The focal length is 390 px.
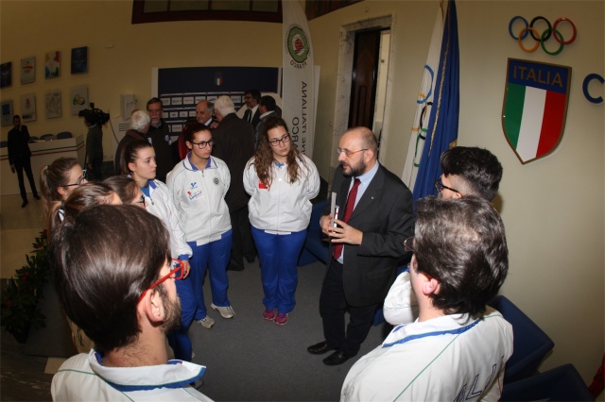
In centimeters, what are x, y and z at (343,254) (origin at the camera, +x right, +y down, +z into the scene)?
(26, 34, 246)

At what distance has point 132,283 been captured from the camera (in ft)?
2.94

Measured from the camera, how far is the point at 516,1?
9.51 ft

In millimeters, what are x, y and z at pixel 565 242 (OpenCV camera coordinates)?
(1726, 270, 2539)

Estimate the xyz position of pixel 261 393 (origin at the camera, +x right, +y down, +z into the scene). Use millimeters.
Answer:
(-276, 1300, 2604)

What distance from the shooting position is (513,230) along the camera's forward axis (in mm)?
2953

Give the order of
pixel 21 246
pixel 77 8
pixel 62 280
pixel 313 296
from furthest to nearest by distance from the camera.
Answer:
1. pixel 77 8
2. pixel 21 246
3. pixel 313 296
4. pixel 62 280

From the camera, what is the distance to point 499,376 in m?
1.38

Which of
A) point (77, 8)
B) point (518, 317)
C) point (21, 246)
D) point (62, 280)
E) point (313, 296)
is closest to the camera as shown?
point (62, 280)

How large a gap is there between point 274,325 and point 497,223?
8.36 feet

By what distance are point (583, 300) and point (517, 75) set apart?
1628mm

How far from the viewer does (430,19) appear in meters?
4.08

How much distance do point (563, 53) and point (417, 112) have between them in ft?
4.55

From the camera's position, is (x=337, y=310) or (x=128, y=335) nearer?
(x=128, y=335)

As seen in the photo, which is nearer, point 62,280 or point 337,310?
point 62,280

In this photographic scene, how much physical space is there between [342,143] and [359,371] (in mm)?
1590

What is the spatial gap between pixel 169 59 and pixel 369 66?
4.39 meters

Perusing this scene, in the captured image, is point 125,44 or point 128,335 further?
point 125,44

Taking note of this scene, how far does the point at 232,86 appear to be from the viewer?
24.6 feet

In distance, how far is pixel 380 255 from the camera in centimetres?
234

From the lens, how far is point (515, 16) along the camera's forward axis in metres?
2.90

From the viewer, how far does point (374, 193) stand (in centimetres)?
236

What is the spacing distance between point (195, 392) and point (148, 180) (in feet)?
5.77
